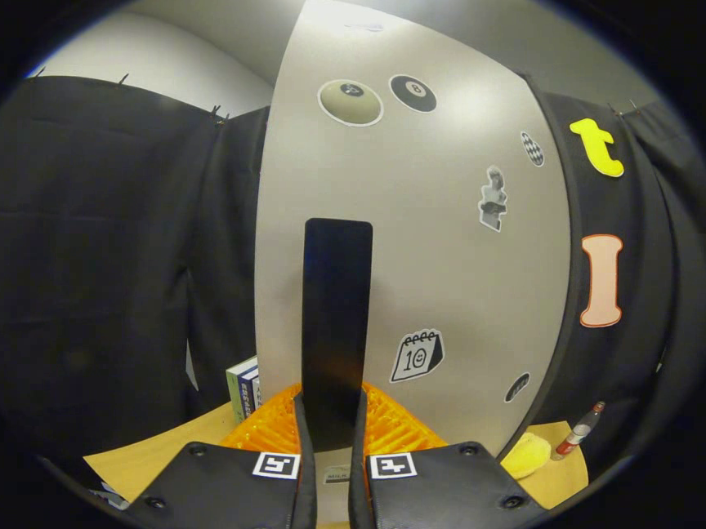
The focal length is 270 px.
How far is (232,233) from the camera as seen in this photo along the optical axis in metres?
0.898

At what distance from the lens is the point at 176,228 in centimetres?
89.6

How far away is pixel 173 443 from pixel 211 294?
69.0 cm

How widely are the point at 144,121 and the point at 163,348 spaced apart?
3.455ft

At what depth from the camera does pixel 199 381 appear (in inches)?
35.67

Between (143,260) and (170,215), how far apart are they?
0.765 ft

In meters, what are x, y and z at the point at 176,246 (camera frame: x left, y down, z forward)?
(0.696, -0.093, 0.894)

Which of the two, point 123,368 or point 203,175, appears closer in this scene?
point 123,368

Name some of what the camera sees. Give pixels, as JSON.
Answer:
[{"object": "tall black flat handle", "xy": [335, 324]}, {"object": "red-capped marker", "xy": [578, 431]}, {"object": "calendar page", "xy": [417, 354]}]

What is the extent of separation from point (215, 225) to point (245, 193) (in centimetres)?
18.9

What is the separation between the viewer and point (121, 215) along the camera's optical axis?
0.679 meters

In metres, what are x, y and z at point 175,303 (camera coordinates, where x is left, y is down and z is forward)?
(0.693, 0.167, 0.874)

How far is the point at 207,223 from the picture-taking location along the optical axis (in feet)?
3.076

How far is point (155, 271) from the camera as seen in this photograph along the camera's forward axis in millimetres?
814

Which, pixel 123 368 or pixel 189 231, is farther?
pixel 189 231

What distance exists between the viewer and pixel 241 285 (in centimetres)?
86.9

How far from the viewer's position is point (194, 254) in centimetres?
94.3
